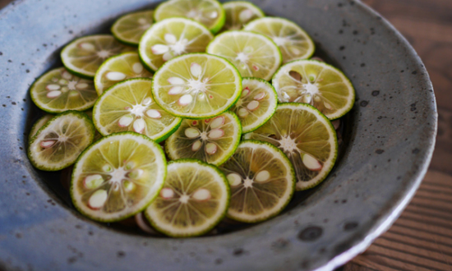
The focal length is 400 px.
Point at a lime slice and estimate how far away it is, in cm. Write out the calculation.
Position in the image: (117, 176)
Edges: (76, 206), (160, 147)
Size in pixels = √((160 - 76)² + (206 - 147)²) = 103 px
True size ≈ 4.1 cm
Distance = focal length · true size / size in pixels = 400 · 4.1 / 103 = 15.9 cm
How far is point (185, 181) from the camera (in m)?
0.162
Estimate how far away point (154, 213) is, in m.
0.156
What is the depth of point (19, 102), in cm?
18.7
